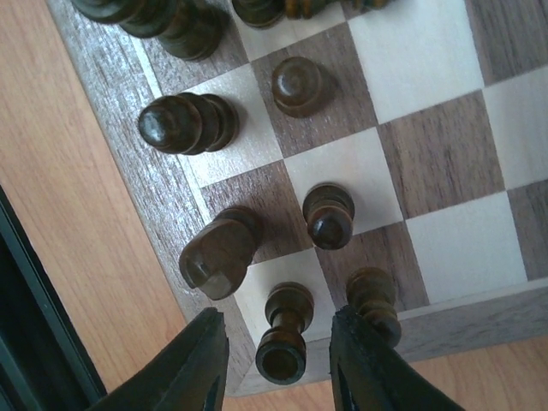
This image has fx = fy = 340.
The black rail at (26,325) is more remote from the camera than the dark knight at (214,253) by 100 millimeters.
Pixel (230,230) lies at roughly 90 millimeters from the camera.
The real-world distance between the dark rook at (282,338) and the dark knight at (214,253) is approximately 31 millimeters.
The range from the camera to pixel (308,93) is 76 millimeters.
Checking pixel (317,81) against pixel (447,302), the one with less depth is pixel (317,81).
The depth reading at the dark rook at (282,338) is 89 millimeters.
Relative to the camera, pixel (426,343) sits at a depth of 113 millimeters.
